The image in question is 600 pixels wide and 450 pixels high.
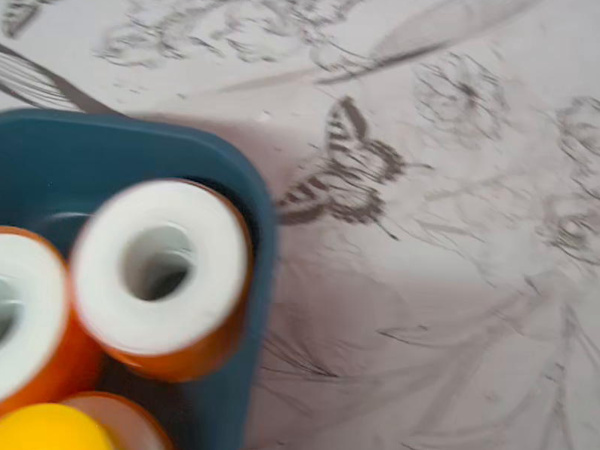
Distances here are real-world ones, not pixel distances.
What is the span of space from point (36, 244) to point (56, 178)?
0.186 ft

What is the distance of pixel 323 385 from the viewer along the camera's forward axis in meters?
0.232

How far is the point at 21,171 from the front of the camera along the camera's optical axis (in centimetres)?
24.4

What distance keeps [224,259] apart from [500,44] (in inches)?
8.91

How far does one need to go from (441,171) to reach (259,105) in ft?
0.365

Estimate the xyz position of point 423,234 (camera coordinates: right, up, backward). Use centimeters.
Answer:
(6.3, -0.5, -26.5)

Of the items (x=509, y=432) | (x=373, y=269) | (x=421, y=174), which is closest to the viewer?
(x=509, y=432)

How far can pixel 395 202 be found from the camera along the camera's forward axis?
0.899ft

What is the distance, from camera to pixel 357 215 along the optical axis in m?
0.271

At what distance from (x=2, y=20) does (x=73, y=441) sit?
11.64 inches

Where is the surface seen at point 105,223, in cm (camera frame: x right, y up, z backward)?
(-8.1, 0.1, -20.7)

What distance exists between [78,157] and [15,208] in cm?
4.9

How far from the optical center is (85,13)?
0.345m

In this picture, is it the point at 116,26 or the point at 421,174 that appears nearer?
the point at 421,174

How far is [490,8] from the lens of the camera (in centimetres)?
33.4

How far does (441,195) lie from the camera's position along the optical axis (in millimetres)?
275

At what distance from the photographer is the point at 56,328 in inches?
7.47

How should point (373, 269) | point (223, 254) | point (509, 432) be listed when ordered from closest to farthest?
point (223, 254), point (509, 432), point (373, 269)

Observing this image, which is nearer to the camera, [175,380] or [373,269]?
[175,380]

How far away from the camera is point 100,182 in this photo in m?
0.252

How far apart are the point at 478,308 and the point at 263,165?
0.132 m

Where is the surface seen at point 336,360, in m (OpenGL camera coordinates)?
(0.016, -0.059, -0.237)

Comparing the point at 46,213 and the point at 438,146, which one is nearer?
the point at 46,213
